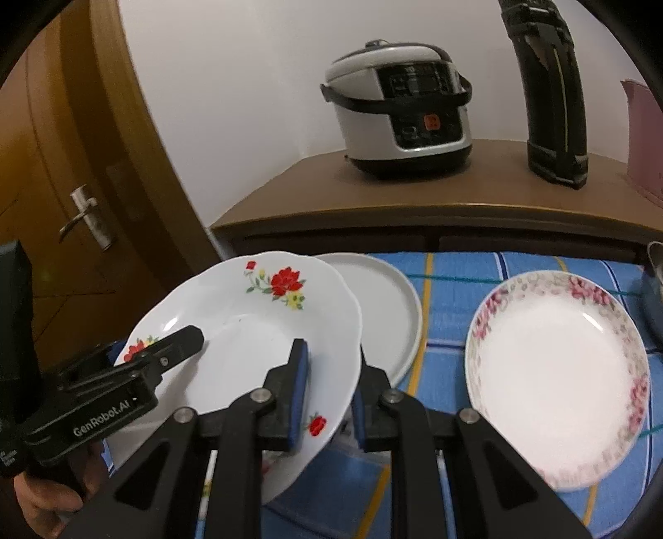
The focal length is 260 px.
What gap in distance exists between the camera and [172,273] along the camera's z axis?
44.5cm

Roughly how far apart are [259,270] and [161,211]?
0.948 ft

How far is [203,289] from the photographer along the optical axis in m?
0.178

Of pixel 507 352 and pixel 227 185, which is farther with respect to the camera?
pixel 227 185

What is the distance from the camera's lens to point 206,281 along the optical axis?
7.07 inches

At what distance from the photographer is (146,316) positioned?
163 millimetres

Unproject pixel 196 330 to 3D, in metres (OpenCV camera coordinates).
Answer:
(-0.084, 0.032, 0.151)

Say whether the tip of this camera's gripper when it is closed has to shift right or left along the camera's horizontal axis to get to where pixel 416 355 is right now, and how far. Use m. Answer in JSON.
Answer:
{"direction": "right", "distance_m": 0.068}

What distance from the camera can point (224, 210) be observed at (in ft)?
1.506

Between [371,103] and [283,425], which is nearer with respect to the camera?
[283,425]

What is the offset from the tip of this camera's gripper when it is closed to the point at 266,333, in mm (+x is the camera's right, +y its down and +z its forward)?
(-36, -6, 19)

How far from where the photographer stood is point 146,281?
493 millimetres

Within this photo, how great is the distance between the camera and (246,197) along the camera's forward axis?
50.5 centimetres

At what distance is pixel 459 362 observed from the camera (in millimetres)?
157

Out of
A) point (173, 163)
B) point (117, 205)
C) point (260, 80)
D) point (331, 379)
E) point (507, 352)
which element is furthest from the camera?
point (260, 80)

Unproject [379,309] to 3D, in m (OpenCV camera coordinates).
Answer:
(0.049, 0.024, 0.219)

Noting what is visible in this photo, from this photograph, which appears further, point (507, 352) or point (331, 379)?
point (507, 352)

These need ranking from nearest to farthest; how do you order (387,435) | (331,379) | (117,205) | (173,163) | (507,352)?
(387,435), (331,379), (507,352), (173,163), (117,205)

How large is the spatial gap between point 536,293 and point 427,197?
6.52 inches

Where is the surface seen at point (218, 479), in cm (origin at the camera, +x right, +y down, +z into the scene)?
(-2.5, 4.7, 4.3)

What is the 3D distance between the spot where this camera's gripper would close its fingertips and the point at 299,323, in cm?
2.2

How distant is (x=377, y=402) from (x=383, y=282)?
0.572ft

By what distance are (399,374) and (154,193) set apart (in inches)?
16.13

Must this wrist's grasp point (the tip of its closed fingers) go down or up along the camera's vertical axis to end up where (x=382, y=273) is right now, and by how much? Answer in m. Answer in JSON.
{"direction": "up", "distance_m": 0.047}

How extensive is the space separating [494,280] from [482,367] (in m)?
0.103

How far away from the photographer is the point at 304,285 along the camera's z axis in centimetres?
14.5

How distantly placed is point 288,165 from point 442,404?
25.60 inches
